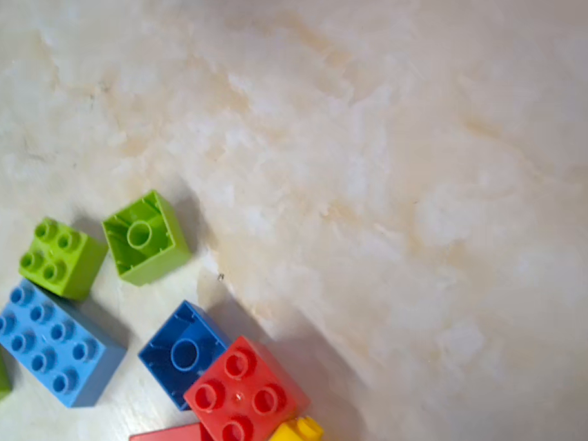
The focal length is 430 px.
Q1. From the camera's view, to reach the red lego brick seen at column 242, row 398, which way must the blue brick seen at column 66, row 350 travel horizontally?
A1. Right.

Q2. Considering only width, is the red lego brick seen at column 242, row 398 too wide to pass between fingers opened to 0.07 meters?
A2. No.

